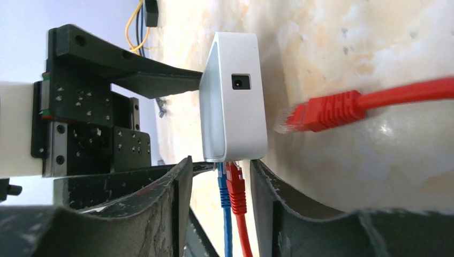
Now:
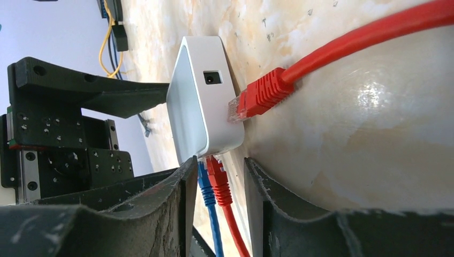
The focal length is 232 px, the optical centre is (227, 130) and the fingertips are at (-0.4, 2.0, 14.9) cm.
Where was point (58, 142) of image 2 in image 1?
[87, 118]
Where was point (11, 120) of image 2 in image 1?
[47, 89]
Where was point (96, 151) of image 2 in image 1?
[120, 131]
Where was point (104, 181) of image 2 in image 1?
[124, 162]
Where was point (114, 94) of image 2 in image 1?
[149, 76]
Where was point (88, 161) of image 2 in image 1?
[112, 140]
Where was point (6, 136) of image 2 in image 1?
[39, 104]
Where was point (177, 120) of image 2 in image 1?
[207, 113]
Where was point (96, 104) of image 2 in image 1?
[128, 82]
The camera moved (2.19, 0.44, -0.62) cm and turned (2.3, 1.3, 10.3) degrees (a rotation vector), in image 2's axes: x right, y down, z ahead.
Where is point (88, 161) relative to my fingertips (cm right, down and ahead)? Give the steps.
Match in image 1: (112, 140)
Lens distortion: small, but there's too little parallax to triangulate reliably
Depth by eye ≈ 19.0 cm
Right of the camera = (x − centre x) × depth ÷ focal length = (88 − 227) × 19.0 ÷ 232 = -11.4 cm
Down from the camera = (y − centre y) × depth ÷ focal length = (161 − 130) × 19.0 ÷ 232 = 2.5 cm
Offset = (right, down, depth) − fingertips = (-11.4, 2.5, 19.0) − (-0.4, 2.0, 14.9) = (-11.0, 0.5, 4.1) cm
Between the fingers? no
